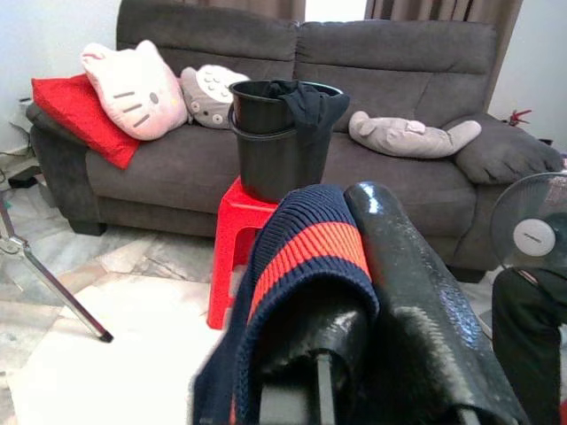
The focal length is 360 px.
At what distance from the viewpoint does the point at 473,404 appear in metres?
0.064

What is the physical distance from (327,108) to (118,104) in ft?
2.416

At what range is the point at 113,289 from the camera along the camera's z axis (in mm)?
1228

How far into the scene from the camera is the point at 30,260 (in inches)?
36.26

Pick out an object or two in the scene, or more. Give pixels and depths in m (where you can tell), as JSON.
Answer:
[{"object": "pink cat pillow", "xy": [132, 89], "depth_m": 1.203}, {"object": "dark grey sofa", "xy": [398, 53]}, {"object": "red cushion", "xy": [76, 111], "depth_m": 1.172}]

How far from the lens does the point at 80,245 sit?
1432 mm

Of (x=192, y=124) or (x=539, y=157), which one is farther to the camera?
(x=192, y=124)

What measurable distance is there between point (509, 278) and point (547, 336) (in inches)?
5.31

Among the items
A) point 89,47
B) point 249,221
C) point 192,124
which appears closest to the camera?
point 249,221

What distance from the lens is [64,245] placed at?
4.677ft

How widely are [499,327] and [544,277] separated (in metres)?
0.144

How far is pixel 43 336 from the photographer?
1031 mm

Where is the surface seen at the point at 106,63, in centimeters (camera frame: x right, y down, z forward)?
(-59.8, -47.4, 117.8)

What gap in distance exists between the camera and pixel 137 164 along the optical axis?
4.159 feet

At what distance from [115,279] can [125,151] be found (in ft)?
1.496

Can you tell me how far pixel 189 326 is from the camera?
3.639 feet

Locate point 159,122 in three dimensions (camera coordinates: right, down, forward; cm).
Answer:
(-45.1, -29.8, 126.6)

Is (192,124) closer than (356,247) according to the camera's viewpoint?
No
